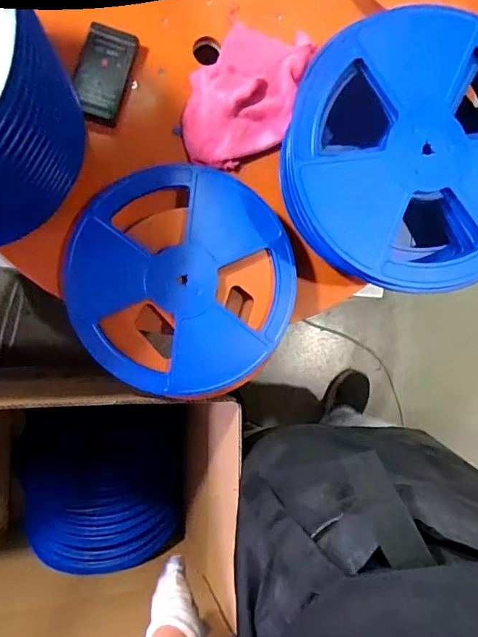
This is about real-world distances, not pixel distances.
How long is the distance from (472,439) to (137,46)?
118.1 centimetres

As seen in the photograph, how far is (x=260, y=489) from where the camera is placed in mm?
549

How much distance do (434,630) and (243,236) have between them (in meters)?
0.527

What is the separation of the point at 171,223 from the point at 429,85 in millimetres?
374

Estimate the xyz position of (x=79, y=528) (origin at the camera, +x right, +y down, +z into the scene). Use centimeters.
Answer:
(-31.1, 40.9, 89.6)

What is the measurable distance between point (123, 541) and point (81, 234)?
2.049 feet

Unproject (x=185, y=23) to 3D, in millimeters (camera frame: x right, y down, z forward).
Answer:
(-81, -446, 695)

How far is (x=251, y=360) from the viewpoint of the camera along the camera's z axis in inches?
26.12

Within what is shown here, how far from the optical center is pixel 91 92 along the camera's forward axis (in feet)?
2.151

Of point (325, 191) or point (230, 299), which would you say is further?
point (230, 299)

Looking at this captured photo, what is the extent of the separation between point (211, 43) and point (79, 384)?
0.629 meters

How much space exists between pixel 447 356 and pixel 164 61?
3.282ft

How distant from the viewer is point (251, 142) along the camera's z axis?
0.695 m

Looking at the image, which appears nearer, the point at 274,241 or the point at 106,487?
the point at 274,241

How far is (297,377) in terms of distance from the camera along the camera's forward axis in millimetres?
1240

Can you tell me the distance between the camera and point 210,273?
65.8 cm

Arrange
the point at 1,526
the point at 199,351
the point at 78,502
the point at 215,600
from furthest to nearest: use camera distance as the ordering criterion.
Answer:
the point at 1,526
the point at 78,502
the point at 215,600
the point at 199,351

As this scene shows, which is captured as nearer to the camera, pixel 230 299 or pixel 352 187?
pixel 352 187

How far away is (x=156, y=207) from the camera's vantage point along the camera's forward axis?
2.207 feet

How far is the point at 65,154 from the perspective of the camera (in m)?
0.642

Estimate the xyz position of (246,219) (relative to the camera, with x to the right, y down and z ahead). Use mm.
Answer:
(10, -143, 663)

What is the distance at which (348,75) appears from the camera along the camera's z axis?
54.1 centimetres

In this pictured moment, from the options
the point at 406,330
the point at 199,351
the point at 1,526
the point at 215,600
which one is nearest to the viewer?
the point at 199,351
